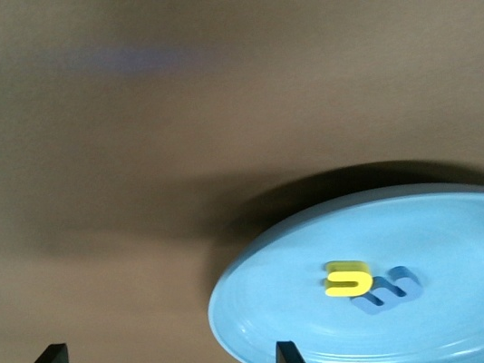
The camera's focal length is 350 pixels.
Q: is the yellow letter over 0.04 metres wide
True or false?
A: False.
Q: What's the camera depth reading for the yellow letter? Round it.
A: Around 0.19 metres.
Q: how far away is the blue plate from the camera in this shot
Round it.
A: Around 0.17 metres.
